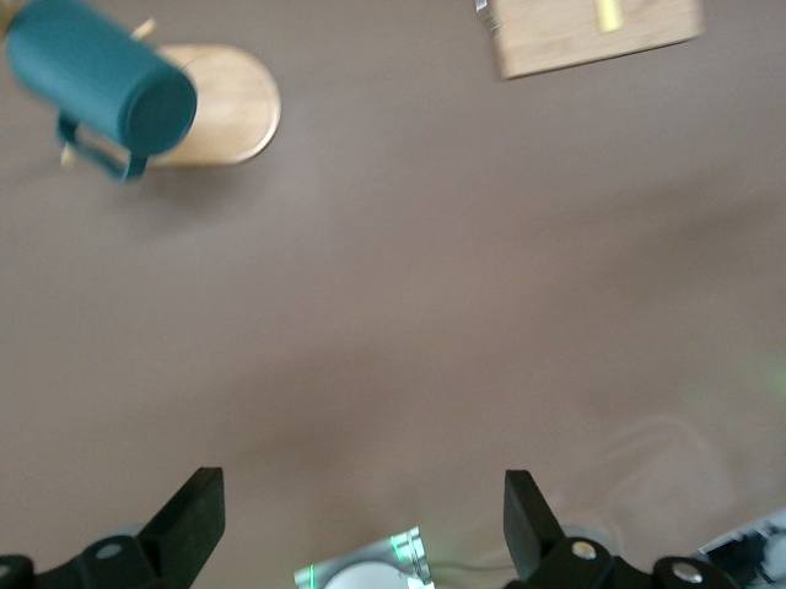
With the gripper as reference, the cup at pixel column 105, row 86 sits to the left.
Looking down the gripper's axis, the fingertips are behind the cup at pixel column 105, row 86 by 19.2 cm.
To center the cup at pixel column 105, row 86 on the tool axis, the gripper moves 20.0 cm to the left and 19.9 cm up.
